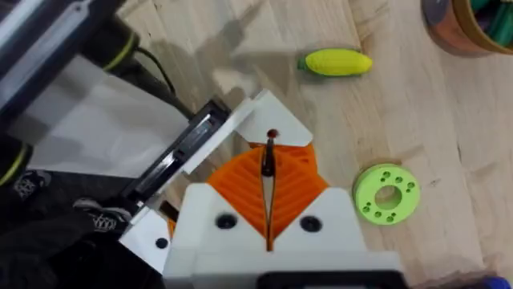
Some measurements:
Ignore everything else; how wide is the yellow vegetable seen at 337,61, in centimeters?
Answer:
3.3 cm
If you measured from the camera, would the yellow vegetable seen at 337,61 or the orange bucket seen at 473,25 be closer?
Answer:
The orange bucket
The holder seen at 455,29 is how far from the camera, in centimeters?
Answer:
29.3 cm
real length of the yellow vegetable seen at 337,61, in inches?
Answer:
3.6 in
